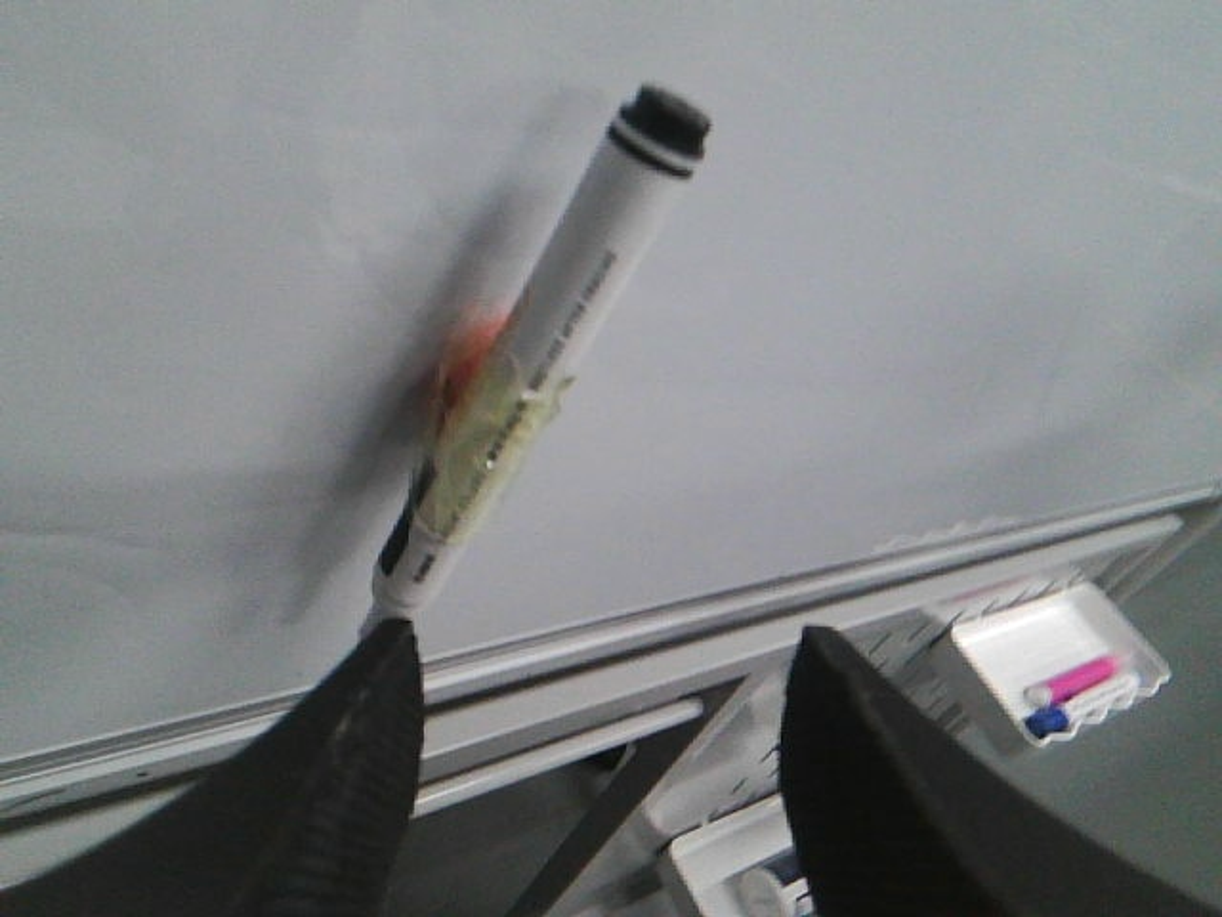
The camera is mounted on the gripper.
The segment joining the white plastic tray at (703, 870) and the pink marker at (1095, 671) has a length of 307 mm.
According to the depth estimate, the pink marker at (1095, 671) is 658 mm from the camera.
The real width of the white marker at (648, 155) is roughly 14 mm.
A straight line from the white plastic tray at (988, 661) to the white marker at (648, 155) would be 568 mm long.
